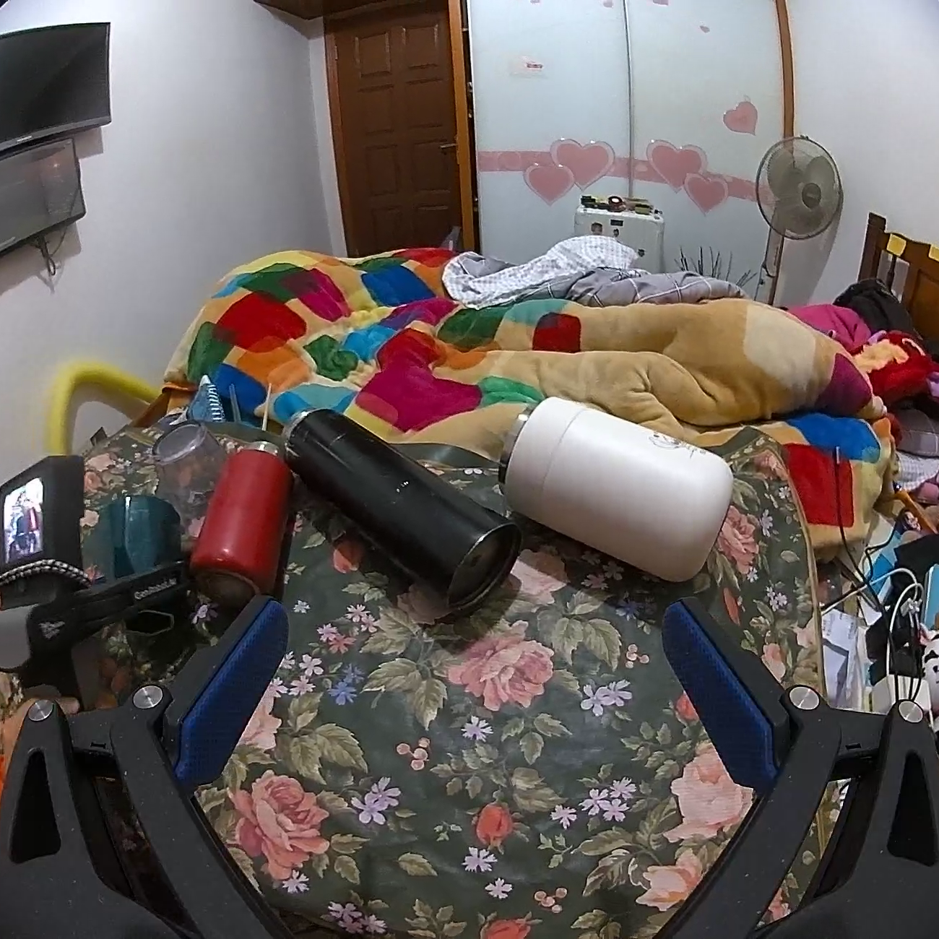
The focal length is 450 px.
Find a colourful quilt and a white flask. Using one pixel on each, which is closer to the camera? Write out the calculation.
Colourful quilt: at (485, 347), depth: about 72.4 cm
White flask: at (619, 488), depth: about 23.7 cm
Compare the depths: 23.7 < 72.4
Closer: white flask
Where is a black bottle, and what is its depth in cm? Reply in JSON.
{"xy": [406, 506], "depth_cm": 25.1}
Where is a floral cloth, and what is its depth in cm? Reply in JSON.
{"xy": [456, 723], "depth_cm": 21.2}
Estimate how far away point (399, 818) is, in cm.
17.3
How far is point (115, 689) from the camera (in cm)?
21.7
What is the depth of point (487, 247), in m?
1.898
